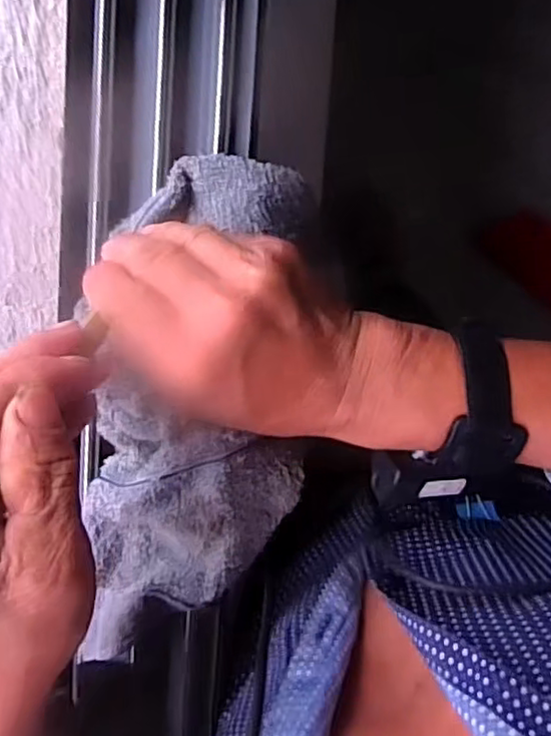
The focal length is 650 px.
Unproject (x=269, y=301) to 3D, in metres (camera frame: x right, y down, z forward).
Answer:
(-0.002, -0.027, 0.263)

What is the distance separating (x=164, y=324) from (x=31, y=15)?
0.24 metres

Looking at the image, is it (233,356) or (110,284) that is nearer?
(233,356)

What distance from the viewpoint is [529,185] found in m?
1.37

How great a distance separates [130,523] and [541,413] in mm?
234

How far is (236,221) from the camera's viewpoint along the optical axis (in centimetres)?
34.5

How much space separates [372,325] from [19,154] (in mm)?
243

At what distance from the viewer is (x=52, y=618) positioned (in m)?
0.22

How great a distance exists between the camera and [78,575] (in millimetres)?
229

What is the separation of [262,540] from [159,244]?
18.1cm

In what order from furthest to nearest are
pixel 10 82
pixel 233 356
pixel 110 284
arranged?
pixel 10 82 > pixel 110 284 > pixel 233 356

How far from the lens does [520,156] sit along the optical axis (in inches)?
53.71

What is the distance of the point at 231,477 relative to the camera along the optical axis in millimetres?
356

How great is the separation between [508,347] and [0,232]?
0.30 m

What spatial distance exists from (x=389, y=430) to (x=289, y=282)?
8.4 centimetres

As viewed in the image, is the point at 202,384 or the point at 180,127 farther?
the point at 180,127

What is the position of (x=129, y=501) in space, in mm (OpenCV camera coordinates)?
(-79, 73, 358)

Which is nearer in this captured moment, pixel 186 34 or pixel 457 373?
pixel 457 373

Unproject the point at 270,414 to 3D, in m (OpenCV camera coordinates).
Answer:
(-0.002, 0.020, 0.284)

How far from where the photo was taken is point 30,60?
1.259 feet

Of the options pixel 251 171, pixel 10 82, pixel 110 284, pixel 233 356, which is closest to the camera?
pixel 233 356

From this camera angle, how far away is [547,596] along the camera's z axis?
0.894 feet

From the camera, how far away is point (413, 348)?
295 millimetres
